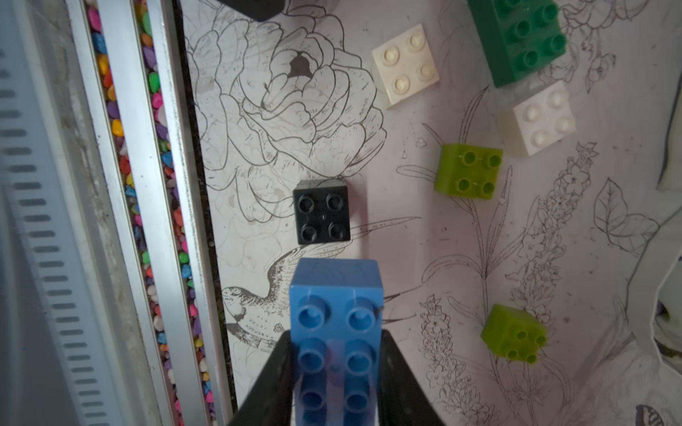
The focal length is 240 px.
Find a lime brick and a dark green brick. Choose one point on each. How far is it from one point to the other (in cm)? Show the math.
Lime brick: at (515, 334), depth ≈ 17.8 cm
Dark green brick: at (517, 25), depth ≈ 13.6 cm
Gap in the image plane ≈ 18.7 cm
Depth gap = 17.8 - 13.6 = 4.2 cm
Total distance = √(gap in the image plane² + depth gap²) = √(18.7² + 4.2²) = 19.2 cm
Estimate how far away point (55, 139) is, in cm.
15.9
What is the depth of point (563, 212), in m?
0.18
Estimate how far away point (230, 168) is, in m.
0.17
